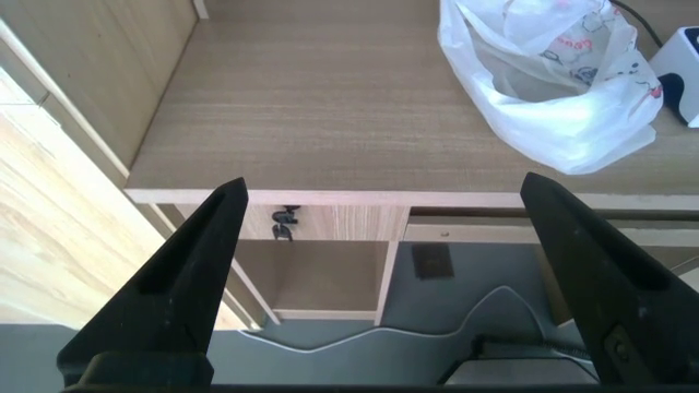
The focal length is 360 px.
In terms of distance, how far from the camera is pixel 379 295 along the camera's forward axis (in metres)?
0.796

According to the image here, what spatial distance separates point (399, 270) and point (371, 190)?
29.78 inches

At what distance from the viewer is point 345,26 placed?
1.812 feet

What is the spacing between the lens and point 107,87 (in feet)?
1.198

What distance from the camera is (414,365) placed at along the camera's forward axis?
94.6 cm

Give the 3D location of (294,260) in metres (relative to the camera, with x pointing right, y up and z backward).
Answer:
(-0.145, -0.146, -0.985)

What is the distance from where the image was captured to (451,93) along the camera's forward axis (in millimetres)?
469

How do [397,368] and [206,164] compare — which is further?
[397,368]

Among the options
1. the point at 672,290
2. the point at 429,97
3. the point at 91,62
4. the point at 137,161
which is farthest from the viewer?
the point at 429,97

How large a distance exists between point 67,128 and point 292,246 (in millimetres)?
714

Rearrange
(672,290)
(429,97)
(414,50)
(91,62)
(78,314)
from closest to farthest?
(672,290) → (91,62) → (429,97) → (414,50) → (78,314)

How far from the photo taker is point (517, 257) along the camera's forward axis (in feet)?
3.647

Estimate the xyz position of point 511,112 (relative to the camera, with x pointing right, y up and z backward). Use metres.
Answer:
(0.158, 0.091, -0.345)

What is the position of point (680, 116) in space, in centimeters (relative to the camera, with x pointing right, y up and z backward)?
(41.0, 11.3, -43.9)

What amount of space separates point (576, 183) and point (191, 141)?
0.438 m

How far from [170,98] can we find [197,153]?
0.349 feet

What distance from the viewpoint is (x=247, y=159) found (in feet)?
1.335

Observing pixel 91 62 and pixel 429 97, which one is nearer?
pixel 91 62

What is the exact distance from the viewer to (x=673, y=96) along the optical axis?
1.460 feet

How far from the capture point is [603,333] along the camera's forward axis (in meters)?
0.087

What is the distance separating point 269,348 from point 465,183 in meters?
0.790

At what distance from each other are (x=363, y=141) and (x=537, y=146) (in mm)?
187

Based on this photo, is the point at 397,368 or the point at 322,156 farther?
the point at 397,368
